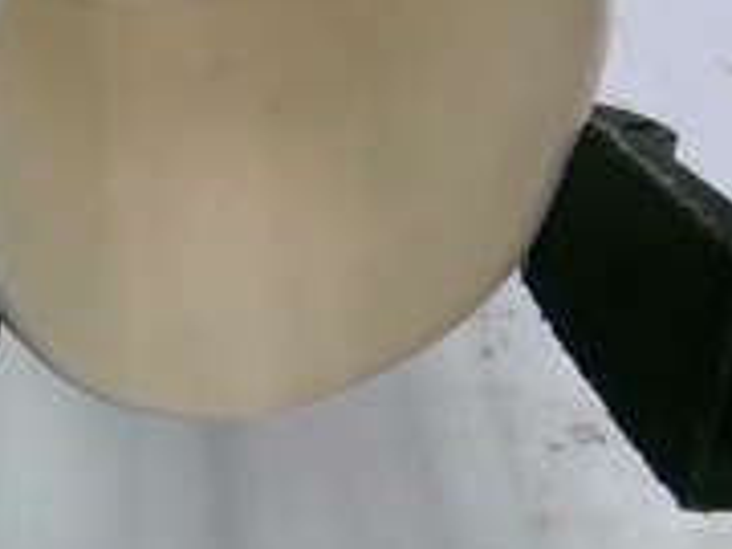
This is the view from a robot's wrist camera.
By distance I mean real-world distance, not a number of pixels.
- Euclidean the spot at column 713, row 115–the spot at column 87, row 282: 25 cm
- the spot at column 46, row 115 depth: 11 cm
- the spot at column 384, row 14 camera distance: 13 cm
